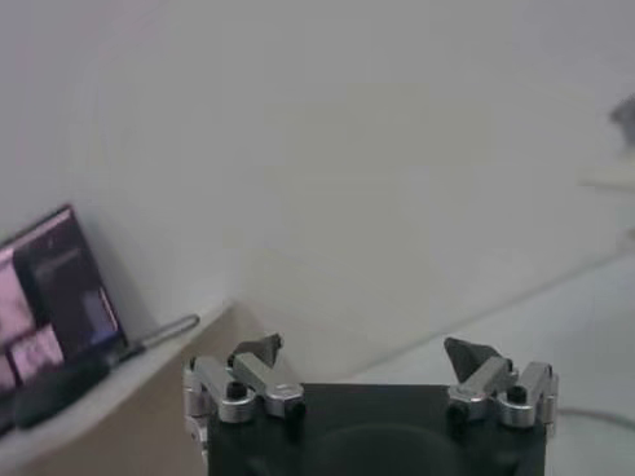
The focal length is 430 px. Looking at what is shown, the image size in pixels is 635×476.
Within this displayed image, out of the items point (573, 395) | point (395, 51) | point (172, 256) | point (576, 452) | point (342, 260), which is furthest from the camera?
point (172, 256)

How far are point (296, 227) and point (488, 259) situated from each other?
29.2 centimetres

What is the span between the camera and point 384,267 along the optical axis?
0.645 metres

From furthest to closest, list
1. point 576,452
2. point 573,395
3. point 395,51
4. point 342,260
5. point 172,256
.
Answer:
1. point 172,256
2. point 342,260
3. point 395,51
4. point 573,395
5. point 576,452

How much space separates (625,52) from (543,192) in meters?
0.205

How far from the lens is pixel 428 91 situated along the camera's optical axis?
0.590 meters

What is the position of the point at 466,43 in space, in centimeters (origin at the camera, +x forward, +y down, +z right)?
(57.0, -26.7, 20.5)

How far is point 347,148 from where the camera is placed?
0.627 m

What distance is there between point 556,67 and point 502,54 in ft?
0.244

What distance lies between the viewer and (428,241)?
0.624 meters

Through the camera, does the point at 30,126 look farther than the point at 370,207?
Yes

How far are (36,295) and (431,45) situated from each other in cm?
74.2

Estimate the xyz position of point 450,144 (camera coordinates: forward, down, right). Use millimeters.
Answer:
(595, -134, 191)

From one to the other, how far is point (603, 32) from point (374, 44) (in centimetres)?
30.3

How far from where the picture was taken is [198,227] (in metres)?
0.697

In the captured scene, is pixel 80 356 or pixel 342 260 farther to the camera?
pixel 80 356

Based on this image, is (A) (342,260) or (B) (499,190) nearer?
(B) (499,190)

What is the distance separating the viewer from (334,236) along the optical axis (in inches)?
25.72

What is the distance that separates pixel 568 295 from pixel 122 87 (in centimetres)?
72.7

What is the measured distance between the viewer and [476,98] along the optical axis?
578 mm

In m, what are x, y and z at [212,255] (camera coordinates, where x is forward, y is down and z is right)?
(0.700, 0.028, -0.167)

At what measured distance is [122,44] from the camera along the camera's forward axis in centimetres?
67.4

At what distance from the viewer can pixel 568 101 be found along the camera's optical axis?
0.553 m
